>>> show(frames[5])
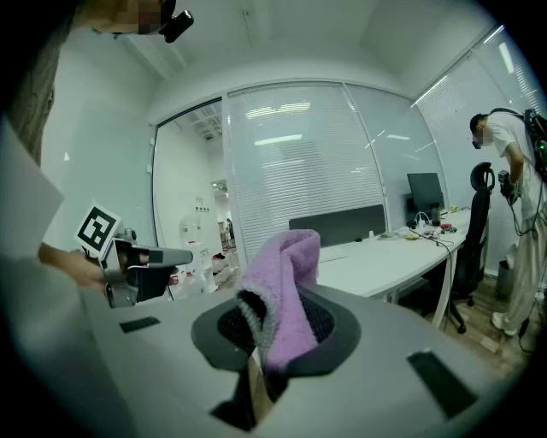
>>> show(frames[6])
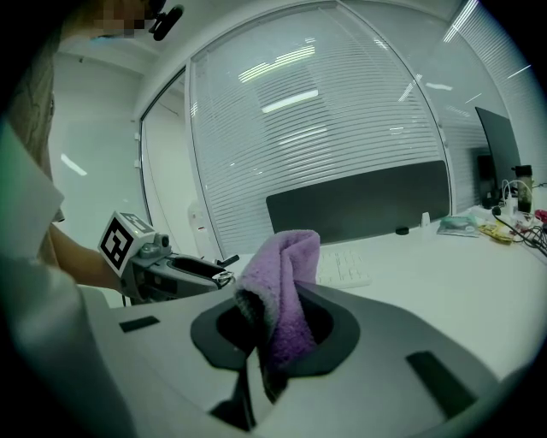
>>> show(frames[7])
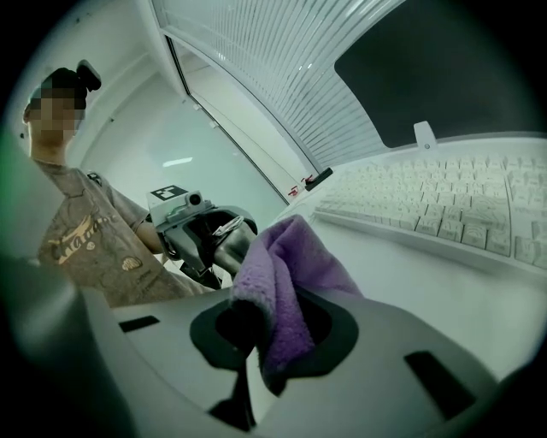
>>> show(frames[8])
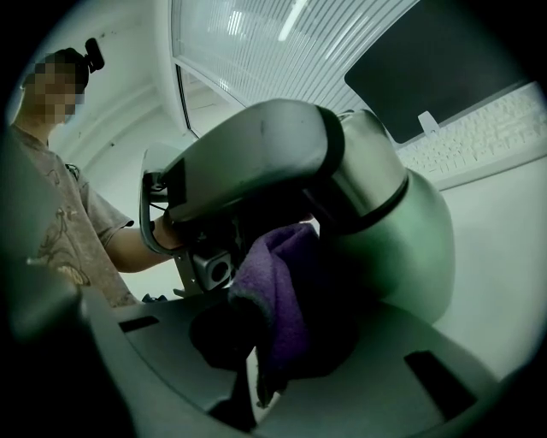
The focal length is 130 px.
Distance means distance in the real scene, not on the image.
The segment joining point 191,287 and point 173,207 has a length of 9 cm.
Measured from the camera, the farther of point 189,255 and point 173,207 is point 189,255.
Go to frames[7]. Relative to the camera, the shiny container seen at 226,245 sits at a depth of 11 cm.
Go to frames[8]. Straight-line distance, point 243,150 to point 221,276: 12 cm.
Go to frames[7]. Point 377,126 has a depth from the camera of 22 cm.
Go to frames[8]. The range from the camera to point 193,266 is 10 cm.
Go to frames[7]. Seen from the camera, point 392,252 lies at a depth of 11 cm.
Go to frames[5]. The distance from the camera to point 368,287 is 36 cm.
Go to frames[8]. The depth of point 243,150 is 4 cm.
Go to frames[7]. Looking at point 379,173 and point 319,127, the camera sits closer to point 379,173.
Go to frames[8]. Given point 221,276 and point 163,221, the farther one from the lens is point 221,276.
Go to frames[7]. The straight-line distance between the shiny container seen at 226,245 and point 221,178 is 139 cm.
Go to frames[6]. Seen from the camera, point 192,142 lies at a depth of 63 cm.
